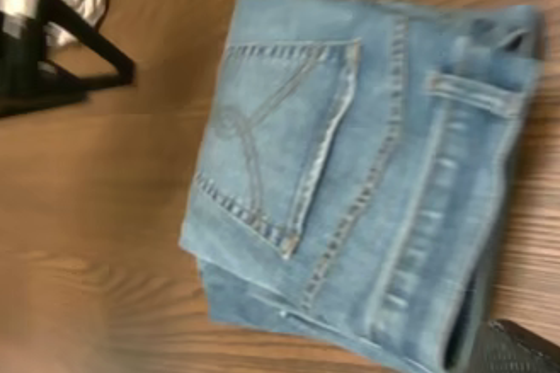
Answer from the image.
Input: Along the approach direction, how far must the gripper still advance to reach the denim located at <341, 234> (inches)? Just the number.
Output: 8.1
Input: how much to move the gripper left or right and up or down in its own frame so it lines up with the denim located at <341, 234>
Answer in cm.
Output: right: 7.4 / down: 11.2
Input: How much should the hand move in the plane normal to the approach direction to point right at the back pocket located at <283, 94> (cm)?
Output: right: 4.6 / down: 5.5
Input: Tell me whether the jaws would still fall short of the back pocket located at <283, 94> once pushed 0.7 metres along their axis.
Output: No.
